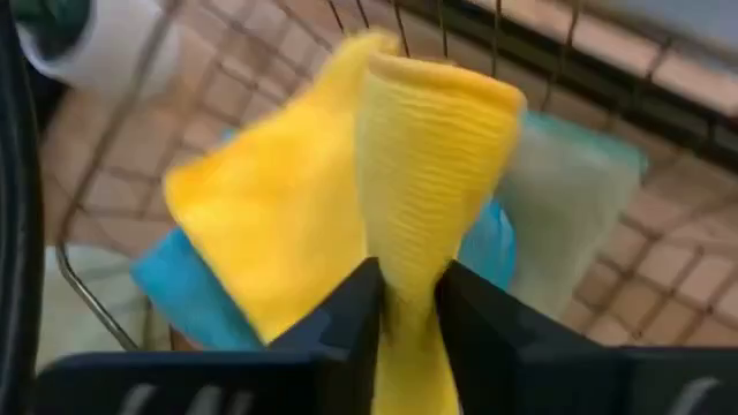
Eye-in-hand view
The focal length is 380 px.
### Relative to my gripper, is the towel @ x=377, y=208 on the left or the right?
left

### If I'm looking through this camera, how far away is the towel @ x=377, y=208?
9.3 cm

### Where does the towel @ x=377, y=208 lie vertically with respect to the gripper's line of approach, according to the wrist camera?
up 2.3 cm

